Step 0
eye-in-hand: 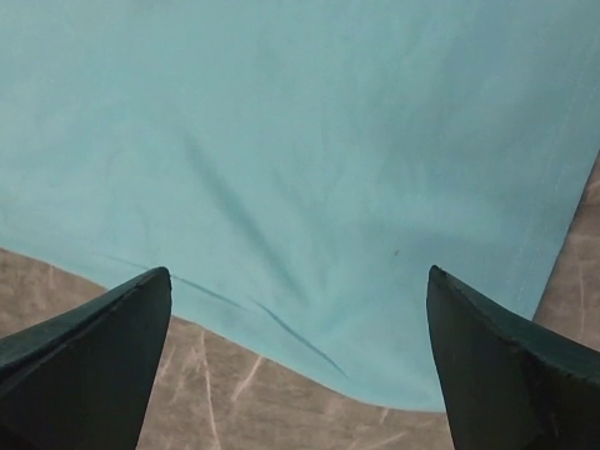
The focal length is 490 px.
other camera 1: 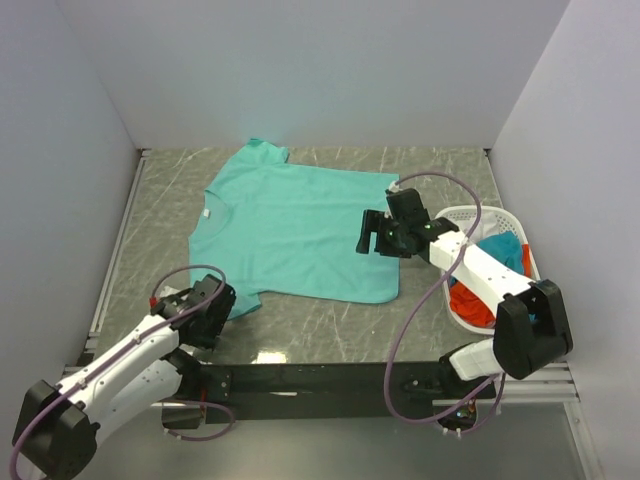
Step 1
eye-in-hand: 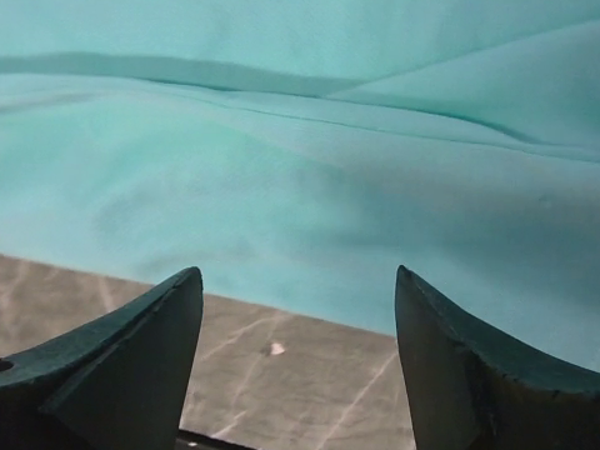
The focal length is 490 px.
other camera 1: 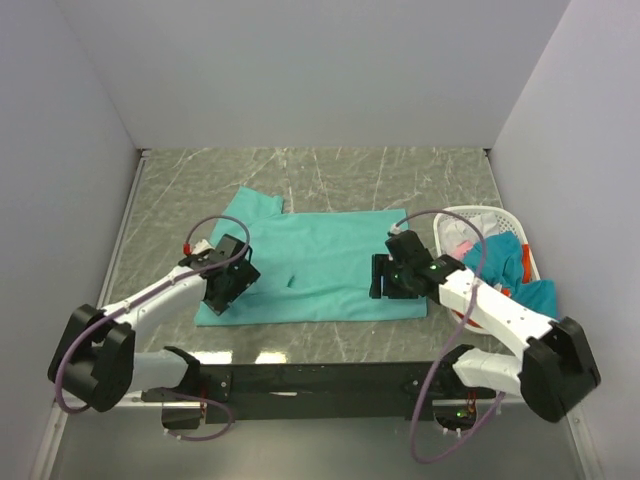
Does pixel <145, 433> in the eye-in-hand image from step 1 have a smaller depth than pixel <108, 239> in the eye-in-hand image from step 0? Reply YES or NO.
YES.

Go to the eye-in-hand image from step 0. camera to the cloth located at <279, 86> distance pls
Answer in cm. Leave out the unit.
23.4

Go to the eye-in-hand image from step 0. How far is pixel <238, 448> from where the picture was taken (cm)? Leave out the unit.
31.8

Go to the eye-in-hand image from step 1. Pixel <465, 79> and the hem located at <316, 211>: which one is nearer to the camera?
pixel <465, 79>

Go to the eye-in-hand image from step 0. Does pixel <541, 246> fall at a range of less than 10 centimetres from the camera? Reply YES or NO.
NO.

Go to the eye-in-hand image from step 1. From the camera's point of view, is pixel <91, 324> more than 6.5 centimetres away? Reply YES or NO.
YES.

